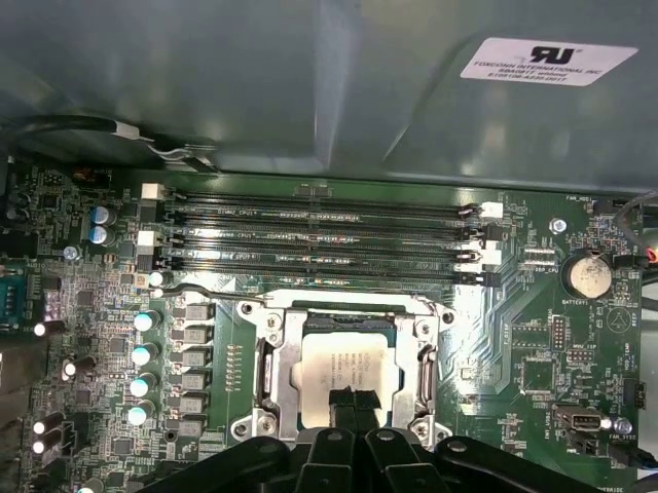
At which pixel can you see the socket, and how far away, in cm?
(273, 363), 18.4 cm

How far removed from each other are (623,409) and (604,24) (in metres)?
0.196

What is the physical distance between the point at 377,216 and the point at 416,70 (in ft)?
0.344

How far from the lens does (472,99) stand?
10.5 centimetres

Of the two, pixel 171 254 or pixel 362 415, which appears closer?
pixel 362 415

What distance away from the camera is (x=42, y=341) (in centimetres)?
18.3

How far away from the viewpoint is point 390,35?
0.259ft

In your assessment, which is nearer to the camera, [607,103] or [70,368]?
[607,103]

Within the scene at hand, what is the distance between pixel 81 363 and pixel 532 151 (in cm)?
20.6

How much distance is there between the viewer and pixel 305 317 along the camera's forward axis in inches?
7.24

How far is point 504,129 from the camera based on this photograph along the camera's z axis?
125mm

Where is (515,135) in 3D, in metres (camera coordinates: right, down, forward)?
(0.060, -0.037, 0.130)

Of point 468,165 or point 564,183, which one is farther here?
point 564,183

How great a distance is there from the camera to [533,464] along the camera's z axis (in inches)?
3.92

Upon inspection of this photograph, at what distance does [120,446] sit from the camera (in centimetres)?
18.7

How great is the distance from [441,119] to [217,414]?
159 millimetres

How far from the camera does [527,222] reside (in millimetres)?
198

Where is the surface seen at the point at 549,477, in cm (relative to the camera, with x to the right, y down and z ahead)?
(5.2, 5.3, 9.5)
